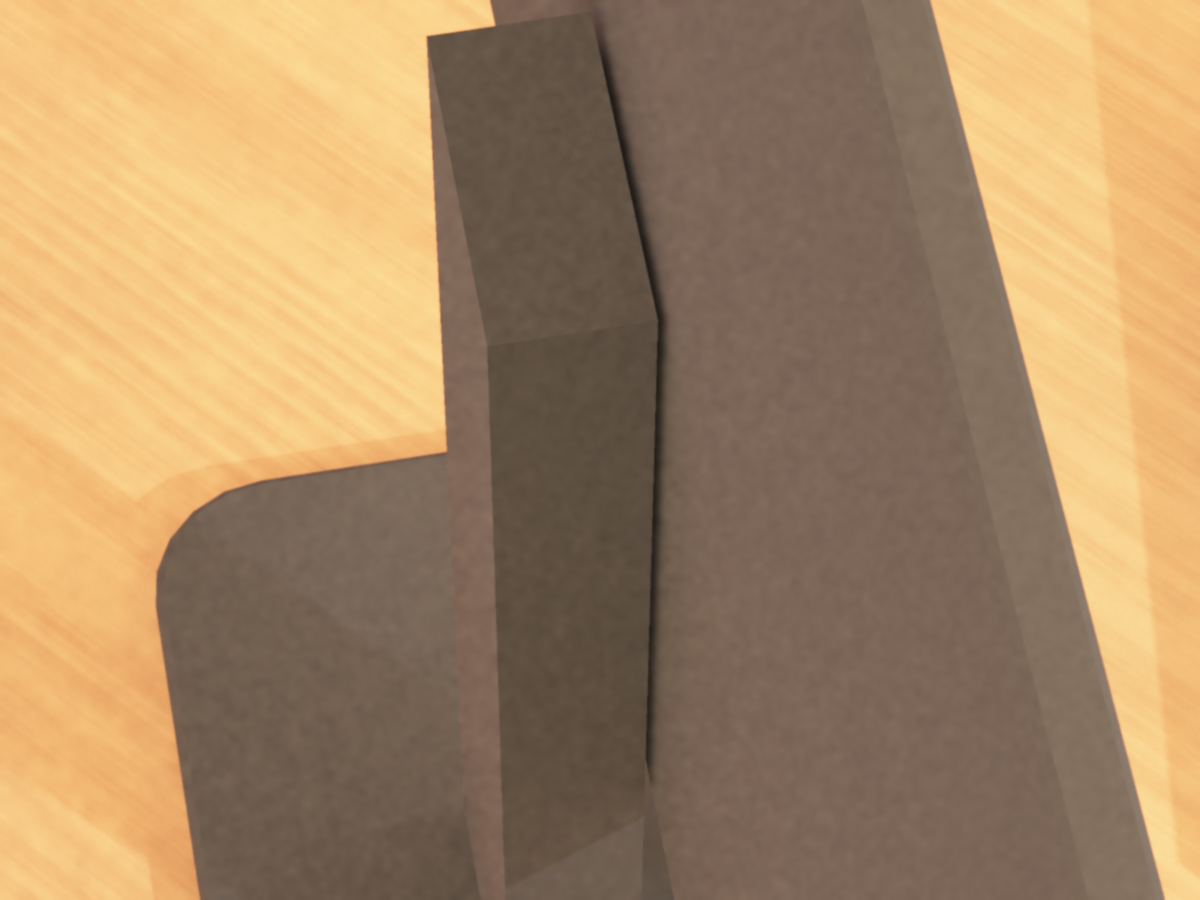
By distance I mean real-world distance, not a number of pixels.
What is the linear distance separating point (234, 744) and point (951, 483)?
506 mm

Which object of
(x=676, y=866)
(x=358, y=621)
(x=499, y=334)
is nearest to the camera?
(x=499, y=334)

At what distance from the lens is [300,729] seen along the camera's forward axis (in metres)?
0.952

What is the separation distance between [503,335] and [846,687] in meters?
0.141

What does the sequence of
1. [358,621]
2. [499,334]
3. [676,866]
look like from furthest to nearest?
[358,621], [676,866], [499,334]

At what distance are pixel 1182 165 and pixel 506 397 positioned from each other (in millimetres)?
368

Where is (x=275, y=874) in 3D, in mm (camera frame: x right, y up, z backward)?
(-64, -84, -936)

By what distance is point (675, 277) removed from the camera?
0.667 m

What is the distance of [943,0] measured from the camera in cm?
105.3

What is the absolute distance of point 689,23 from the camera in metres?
0.607

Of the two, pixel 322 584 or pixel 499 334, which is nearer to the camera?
pixel 499 334

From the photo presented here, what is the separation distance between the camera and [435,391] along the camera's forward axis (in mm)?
1003

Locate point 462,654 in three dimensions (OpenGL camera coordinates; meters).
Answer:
(-0.025, -0.037, -0.865)

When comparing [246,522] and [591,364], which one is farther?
[246,522]

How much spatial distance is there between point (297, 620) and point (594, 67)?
0.921 ft

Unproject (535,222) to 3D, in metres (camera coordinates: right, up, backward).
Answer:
(-0.009, 0.033, -0.693)

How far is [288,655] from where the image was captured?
961 mm

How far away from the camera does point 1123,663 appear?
3.188ft

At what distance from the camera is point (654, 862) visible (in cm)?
93.8

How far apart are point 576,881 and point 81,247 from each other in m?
0.235

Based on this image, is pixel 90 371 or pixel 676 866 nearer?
pixel 676 866

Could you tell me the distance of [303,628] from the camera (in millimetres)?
964
